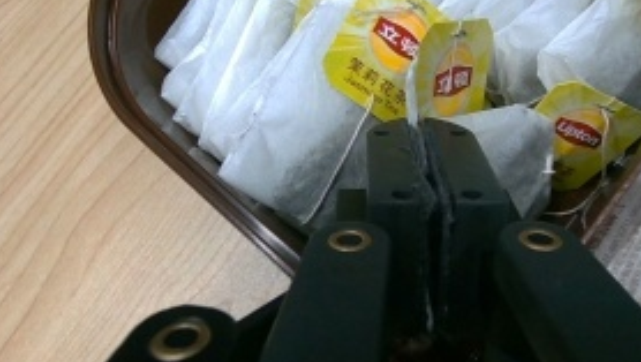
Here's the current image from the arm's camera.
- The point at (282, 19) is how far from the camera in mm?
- 140 millimeters.
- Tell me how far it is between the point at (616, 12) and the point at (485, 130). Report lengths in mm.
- 47 millimeters.
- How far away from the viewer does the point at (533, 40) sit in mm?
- 114 millimeters.
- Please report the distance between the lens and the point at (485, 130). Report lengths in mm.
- 101 millimeters.
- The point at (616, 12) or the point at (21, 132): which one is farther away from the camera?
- The point at (21, 132).
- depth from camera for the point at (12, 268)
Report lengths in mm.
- 191 millimeters.
